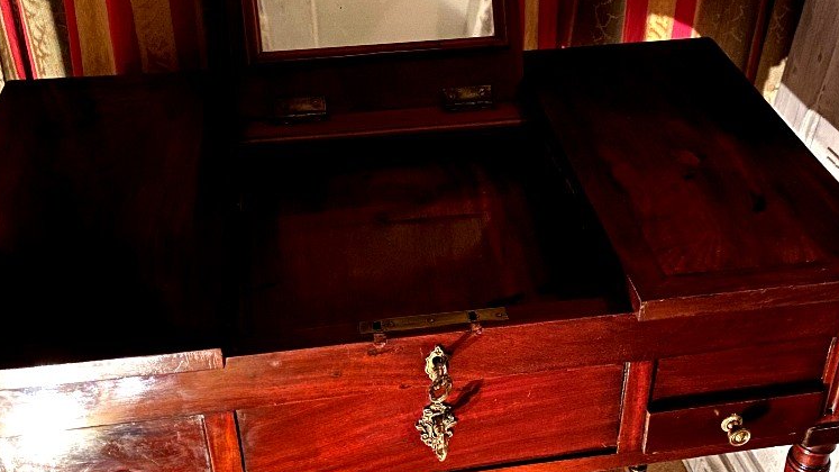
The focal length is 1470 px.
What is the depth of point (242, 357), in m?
1.227
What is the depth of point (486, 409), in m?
1.337
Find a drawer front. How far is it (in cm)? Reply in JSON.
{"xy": [400, 446], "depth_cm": 134.1}
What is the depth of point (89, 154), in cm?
143.0
